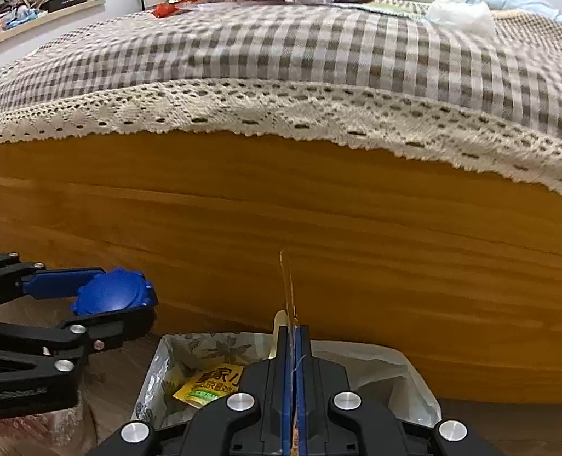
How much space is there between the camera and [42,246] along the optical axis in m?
0.407

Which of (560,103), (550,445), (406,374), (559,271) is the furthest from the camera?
(550,445)

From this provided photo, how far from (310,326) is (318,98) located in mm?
222

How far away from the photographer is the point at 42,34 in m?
1.234

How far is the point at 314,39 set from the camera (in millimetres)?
174

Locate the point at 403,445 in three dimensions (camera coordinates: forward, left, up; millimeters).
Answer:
(58, -26, -47)

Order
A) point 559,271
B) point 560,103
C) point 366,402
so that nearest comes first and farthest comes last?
point 366,402 → point 560,103 → point 559,271

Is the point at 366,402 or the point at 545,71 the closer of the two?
the point at 366,402

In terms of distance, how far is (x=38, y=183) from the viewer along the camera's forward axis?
1.005 feet

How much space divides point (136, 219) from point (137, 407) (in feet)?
0.598

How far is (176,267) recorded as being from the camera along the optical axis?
326 millimetres

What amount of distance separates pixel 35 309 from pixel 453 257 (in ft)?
2.194

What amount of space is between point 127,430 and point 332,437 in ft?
0.159

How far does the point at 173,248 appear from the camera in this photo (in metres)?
0.305

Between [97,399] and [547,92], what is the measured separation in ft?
2.187

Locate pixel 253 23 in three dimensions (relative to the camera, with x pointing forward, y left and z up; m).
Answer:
(0.189, 0.018, 0.132)

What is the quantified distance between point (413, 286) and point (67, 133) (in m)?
0.315

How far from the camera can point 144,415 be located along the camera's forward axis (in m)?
0.269

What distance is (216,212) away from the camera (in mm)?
254

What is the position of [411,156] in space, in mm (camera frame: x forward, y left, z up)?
(172, -71, 40)

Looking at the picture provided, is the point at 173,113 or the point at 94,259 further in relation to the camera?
the point at 94,259

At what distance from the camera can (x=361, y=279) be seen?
0.254 meters

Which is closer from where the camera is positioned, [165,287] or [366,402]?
[366,402]
